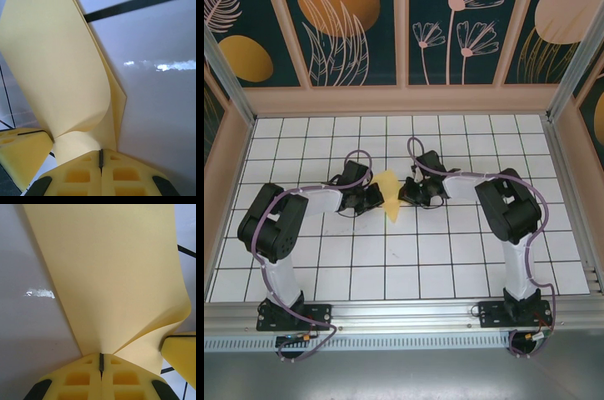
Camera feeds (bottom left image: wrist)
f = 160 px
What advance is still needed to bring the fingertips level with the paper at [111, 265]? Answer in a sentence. For the fingertips to be even with the paper at [111, 265], the arm must advance 0.8 inches.
